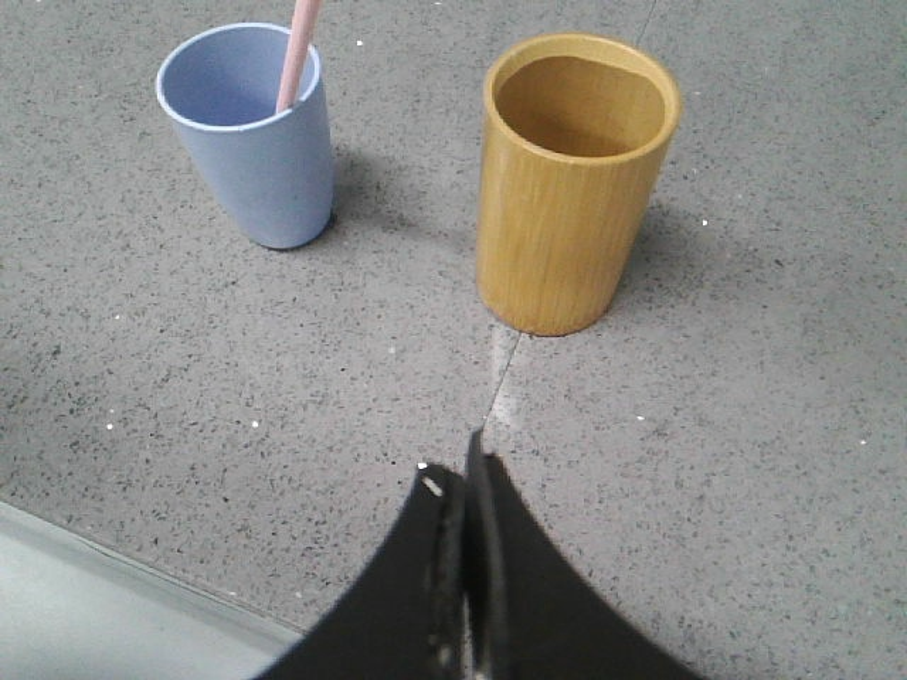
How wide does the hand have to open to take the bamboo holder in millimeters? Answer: 76 millimetres
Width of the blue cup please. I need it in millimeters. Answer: 72 millimetres
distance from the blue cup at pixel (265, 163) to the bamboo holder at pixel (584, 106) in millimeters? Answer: 156 millimetres
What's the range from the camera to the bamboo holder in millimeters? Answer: 335 millimetres
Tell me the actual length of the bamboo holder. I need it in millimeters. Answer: 145 millimetres
